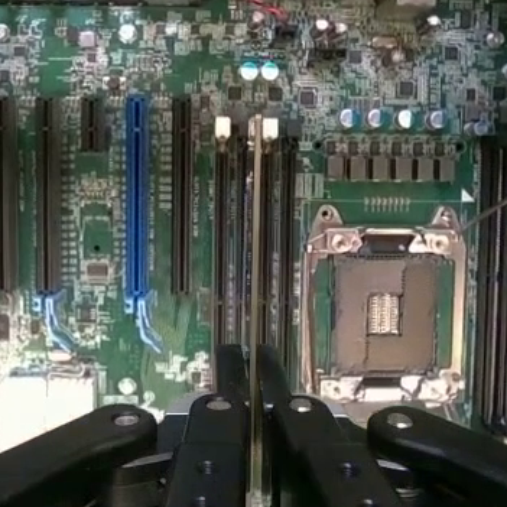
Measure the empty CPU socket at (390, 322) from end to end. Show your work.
Physical span ≈ 5.4 cm
Edges: (390, 259), (390, 373)
Span in pixels = 373 - 259 = 114 px
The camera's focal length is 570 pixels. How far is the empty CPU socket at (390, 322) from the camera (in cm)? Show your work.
Distance = focal length × physical span / span in pixels = 570 × 5.4 / 114 = 27.0 cm
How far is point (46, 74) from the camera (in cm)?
26.2
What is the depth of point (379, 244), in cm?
26.5
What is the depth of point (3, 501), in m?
0.077
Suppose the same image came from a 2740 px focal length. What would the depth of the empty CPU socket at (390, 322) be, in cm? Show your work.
Distance = focal length × physical span / span in pixels = 2740 × 5.4 / 114 = 129.8 cm
